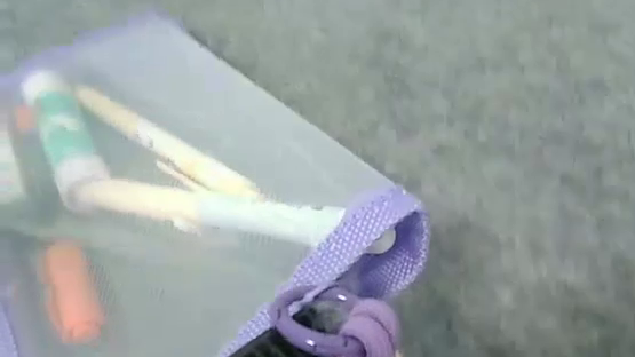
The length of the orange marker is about 3.8 cm.
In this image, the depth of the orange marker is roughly 18.1 cm.
